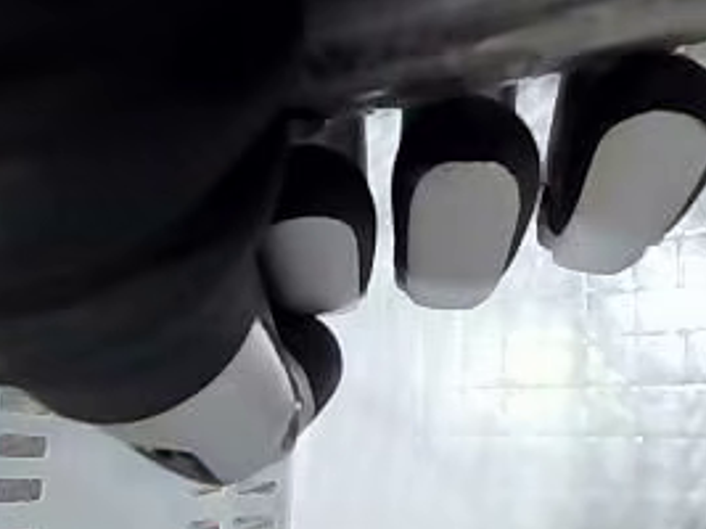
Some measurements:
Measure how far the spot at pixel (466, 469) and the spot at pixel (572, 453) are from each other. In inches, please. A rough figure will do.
2 inches

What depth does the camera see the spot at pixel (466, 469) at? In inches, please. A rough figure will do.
14 inches

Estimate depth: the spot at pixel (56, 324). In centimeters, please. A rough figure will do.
6 centimeters

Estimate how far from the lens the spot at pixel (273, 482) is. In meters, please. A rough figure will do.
0.36 meters

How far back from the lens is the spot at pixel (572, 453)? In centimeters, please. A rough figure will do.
33 centimeters

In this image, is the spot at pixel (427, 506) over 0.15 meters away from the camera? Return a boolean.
True

